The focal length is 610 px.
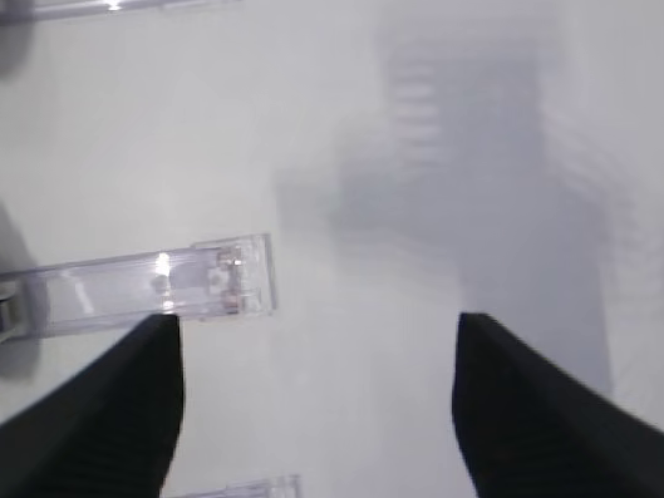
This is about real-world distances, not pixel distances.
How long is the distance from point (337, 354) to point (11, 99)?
19.5 centimetres

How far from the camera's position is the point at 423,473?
0.320 meters

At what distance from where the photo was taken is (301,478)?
0.318 m

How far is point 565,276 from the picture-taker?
1.000 ft

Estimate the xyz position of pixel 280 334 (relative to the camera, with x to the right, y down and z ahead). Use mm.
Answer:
(-26, 42, 305)

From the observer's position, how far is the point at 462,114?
28.9cm

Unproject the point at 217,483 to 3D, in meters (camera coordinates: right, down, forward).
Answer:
(-0.058, 0.119, 0.317)

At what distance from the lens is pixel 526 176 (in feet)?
0.969

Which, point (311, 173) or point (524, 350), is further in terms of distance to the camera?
point (311, 173)

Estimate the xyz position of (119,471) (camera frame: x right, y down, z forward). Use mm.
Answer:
(-30, 32, 89)

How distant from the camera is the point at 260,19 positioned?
278mm

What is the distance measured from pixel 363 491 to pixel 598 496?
0.272m

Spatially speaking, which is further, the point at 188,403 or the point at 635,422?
the point at 188,403

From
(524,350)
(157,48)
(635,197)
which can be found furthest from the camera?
(635,197)

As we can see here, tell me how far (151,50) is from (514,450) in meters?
0.247

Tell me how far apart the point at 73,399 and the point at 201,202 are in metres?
0.213

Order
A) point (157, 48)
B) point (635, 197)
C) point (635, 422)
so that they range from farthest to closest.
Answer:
point (635, 197) > point (157, 48) > point (635, 422)

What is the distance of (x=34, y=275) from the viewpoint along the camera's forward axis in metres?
0.295

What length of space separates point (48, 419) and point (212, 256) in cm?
21.8

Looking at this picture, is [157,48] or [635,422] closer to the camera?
[635,422]

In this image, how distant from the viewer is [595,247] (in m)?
0.303

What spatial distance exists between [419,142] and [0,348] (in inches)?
8.96

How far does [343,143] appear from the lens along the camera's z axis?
0.289 meters
